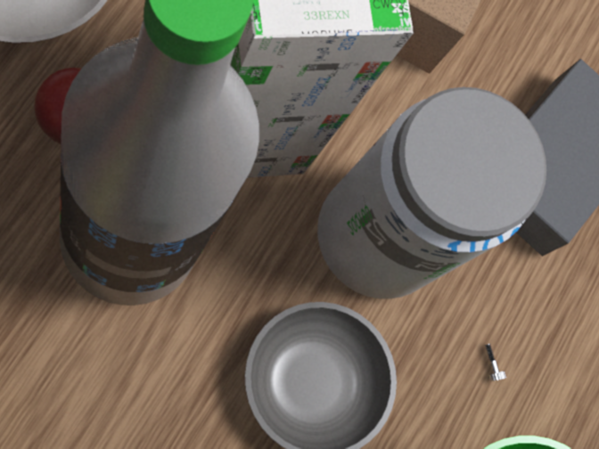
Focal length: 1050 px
In this image, the box near 580,152 is behind the bottle near 154,150 by roughly 0.251 m.
The distance between the lens and the bowl near 320,378 is 0.581 m.
Of the two, the jar near 432,193 and the spot at pixel 274,154, the farther is the spot at pixel 274,154.
Looking through the camera, the spot at pixel 128,423 is about 0.557 m away.
From where the picture was taken, the spot at pixel 435,27 is about 0.597 m away.
Comparing how far the spot at pixel 179,257 and the spot at pixel 248,261 are from the camera, the farther is the spot at pixel 248,261.
Of the spot at pixel 448,221 and the spot at pixel 447,375, the one with the larger depth is the spot at pixel 447,375.
